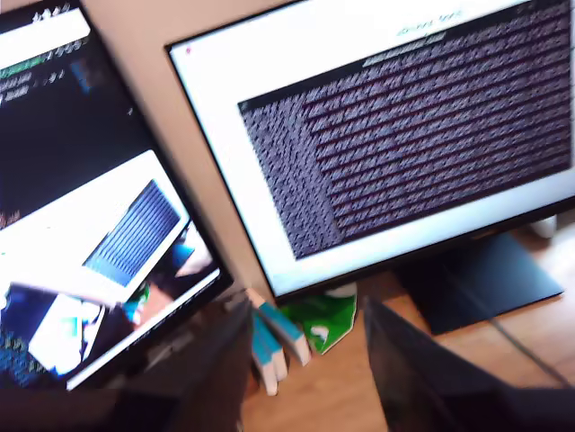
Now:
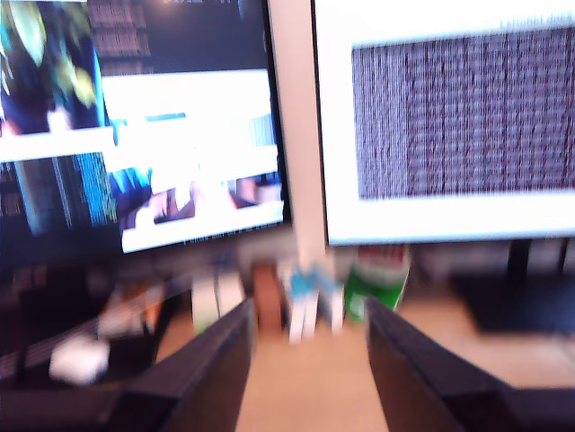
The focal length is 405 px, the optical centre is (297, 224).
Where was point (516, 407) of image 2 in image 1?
on the gripper
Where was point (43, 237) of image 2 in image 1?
out of view
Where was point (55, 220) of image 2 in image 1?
out of view
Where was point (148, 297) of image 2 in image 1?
hidden
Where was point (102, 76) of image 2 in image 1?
out of view
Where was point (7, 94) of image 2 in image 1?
out of view
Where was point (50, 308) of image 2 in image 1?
out of view
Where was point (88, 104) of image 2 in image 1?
out of view
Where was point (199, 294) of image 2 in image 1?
hidden
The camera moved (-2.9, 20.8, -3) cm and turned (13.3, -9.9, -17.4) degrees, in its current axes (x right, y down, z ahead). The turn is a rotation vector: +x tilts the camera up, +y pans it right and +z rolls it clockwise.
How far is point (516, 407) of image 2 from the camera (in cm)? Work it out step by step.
Same point in image 1: it moves with the camera, so can't triangulate
Depth ~ 5.4 cm
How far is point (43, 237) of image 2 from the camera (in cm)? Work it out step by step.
Same point in image 1: out of view, so can't triangulate
Depth ~ 44.4 cm
